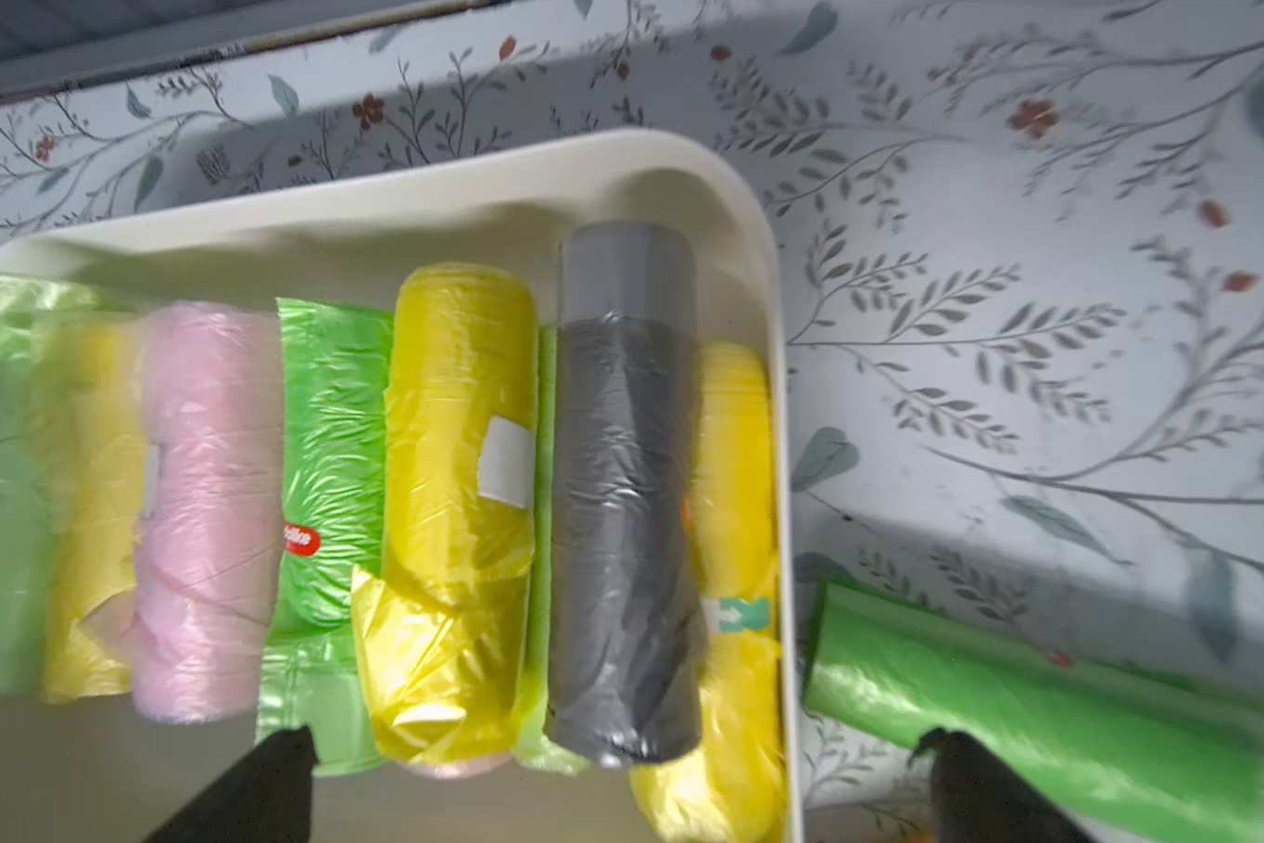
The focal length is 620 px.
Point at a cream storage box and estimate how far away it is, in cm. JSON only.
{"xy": [380, 200], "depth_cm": 23.3}
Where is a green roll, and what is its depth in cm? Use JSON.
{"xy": [1093, 754], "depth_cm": 18.4}
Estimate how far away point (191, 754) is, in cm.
30.8
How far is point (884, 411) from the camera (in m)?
0.240
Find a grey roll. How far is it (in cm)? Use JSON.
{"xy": [625, 542], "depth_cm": 17.4}
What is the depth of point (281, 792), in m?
0.088
